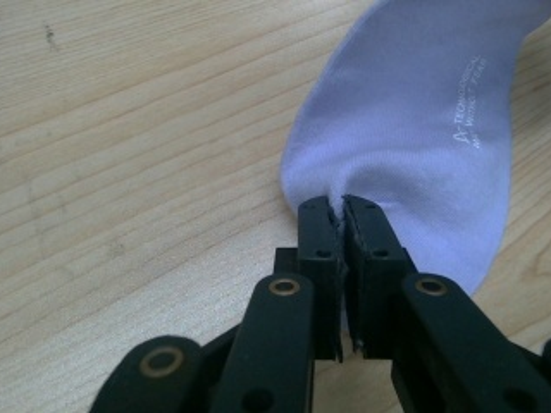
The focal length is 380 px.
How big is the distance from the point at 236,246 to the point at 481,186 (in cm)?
7.6

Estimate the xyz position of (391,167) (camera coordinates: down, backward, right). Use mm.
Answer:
(-11, -102, 32)

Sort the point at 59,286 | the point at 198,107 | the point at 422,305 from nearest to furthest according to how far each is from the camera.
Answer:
the point at 422,305, the point at 59,286, the point at 198,107

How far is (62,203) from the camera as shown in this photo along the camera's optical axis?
0.129 m

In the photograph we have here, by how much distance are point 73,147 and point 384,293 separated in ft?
0.395

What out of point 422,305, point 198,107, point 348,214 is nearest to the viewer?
point 422,305

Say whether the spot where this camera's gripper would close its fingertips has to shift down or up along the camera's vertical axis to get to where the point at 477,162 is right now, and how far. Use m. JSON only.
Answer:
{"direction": "up", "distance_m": 0.021}

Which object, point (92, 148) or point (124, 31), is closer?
point (92, 148)

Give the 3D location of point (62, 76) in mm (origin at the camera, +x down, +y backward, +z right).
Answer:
(-51, -151, -83)

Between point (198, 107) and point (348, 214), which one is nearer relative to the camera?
point (348, 214)

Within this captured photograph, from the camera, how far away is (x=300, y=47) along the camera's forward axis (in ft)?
0.505

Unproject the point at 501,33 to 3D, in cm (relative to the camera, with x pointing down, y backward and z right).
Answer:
(-6.0, -12.4, 7.8)

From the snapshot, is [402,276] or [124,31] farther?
[124,31]

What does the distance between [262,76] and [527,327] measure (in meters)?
0.127

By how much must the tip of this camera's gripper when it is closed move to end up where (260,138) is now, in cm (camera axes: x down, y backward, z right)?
(-3.2, -2.5, -2.2)

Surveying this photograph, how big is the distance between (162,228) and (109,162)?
0.033 metres

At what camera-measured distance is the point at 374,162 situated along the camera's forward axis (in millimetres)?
102

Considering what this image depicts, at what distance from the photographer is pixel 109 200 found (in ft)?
0.424

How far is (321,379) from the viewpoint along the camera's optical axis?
105mm

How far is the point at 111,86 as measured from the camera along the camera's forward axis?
5.83 inches

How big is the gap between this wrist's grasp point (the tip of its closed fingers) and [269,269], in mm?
23

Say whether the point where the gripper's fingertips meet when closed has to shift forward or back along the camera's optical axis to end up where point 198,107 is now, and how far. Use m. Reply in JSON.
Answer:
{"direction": "forward", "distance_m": 0.030}

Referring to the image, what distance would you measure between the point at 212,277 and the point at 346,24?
0.389 feet

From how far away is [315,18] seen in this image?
6.30 inches

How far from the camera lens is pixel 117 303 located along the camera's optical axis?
116mm

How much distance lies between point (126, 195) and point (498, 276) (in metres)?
0.125

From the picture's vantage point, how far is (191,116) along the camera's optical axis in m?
0.142
